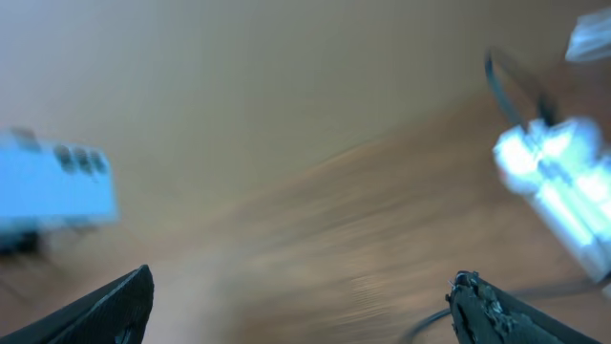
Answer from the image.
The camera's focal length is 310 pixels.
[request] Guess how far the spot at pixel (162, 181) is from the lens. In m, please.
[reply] The camera is 0.732 metres from the spot at pixel (162, 181).
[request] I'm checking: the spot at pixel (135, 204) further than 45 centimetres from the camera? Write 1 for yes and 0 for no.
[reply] 1
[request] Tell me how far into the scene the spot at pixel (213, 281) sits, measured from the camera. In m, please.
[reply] The spot at pixel (213, 281) sits about 0.479 metres away.
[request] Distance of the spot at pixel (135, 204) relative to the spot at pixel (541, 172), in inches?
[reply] 32.0 inches or so.
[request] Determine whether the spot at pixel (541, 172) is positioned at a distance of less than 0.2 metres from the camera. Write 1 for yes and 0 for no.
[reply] 0
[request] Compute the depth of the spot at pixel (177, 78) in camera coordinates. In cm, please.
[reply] That's 60.8 centimetres.
